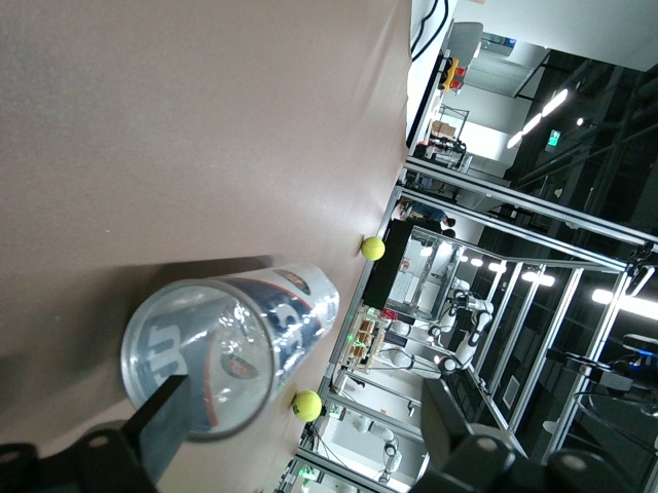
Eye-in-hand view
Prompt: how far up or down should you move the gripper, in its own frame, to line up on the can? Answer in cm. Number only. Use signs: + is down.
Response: -1.6

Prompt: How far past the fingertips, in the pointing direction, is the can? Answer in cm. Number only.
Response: 4.2

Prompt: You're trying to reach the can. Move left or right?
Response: left

